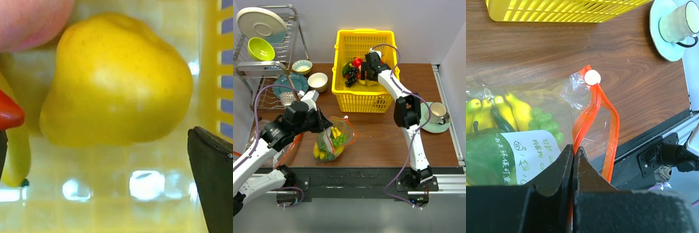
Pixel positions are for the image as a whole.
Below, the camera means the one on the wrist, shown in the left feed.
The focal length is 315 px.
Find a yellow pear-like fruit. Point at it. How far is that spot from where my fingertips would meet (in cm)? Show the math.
Where the fingertips would meet: at (95, 133), depth ≈ 14.9 cm
Yellow pear-like fruit: at (116, 83), depth ≈ 14.4 cm
Ahead = object depth − fingertip depth = 14.4 − 14.9 = -0.5 cm
Right of the fingertips ≈ 1.0 cm
Down from the fingertips ≈ -2.4 cm
Straight-line distance = √(ahead² + right² + down²) = √((-0.5)² + 1.0² + (-2.4)²) = 2.6 cm
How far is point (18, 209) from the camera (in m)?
0.210
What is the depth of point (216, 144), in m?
0.118
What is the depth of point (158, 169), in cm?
21.1
